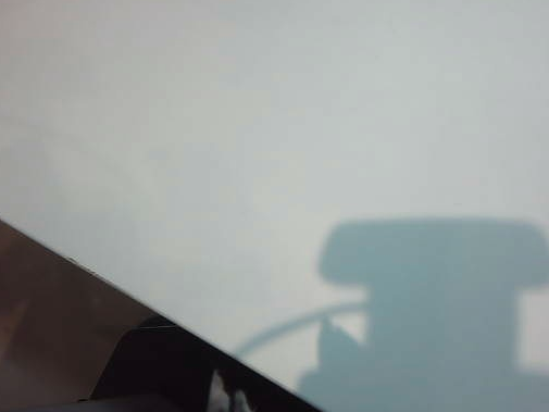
**how far past pixel (448, 323) is pixel (202, 304), depth-wise
(in millimeters)**
about 31 mm

**Camera distance of pixel (53, 351) in millimeters?**
about 1089 mm

**Of pixel (20, 35) and pixel (122, 231), which lies nearer to the camera?**
pixel (122, 231)

**distance camera pixel (42, 366)
(in millimeters)**
about 1089 mm

**What's the distance from my viewpoint to pixel (257, 85) in millimeters?**
about 231 mm

**Work out how far pixel (20, 35) is from pixel (202, 304). (in millimeters)**
about 189 mm

**Estimate the real-world distance between pixel (448, 323) and pixel (122, 231). (in millimeters)**
about 152 mm

